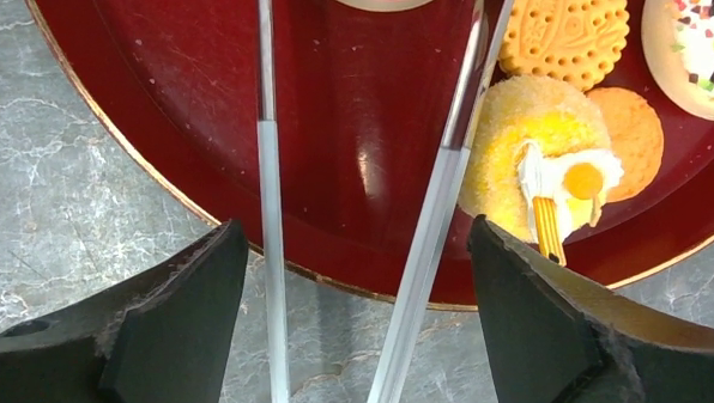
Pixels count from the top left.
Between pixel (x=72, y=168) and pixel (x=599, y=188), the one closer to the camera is pixel (x=599, y=188).
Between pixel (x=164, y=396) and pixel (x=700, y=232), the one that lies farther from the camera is pixel (x=700, y=232).
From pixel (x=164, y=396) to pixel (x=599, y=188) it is 12.4 centimetres.
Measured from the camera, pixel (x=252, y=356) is 19.7 centimetres away.
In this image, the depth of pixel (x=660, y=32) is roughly 16.9 centimetres.
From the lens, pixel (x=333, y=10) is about 17.3 centimetres away.
